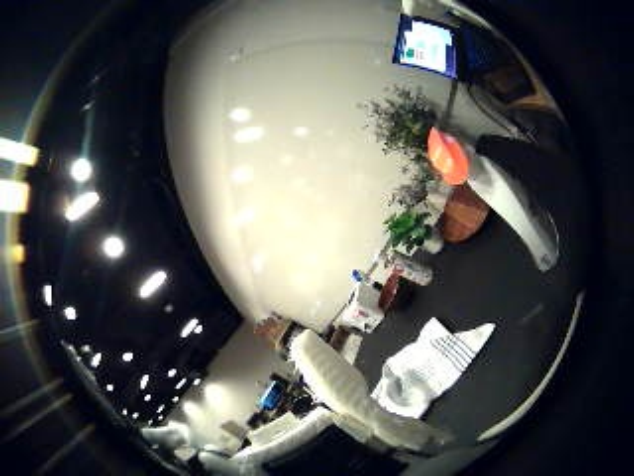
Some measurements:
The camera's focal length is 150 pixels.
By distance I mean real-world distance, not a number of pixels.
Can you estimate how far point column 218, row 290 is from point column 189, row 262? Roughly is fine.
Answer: approximately 1.6m
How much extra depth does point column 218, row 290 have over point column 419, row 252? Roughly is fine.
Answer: approximately 3.5m
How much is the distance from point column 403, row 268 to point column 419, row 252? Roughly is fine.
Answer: approximately 0.3m
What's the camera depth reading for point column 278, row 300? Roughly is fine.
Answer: approximately 2.1m
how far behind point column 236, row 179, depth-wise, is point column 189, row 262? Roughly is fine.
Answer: approximately 1.9m
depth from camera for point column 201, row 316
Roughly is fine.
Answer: approximately 3.5m
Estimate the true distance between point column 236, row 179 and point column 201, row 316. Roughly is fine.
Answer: approximately 4.7m
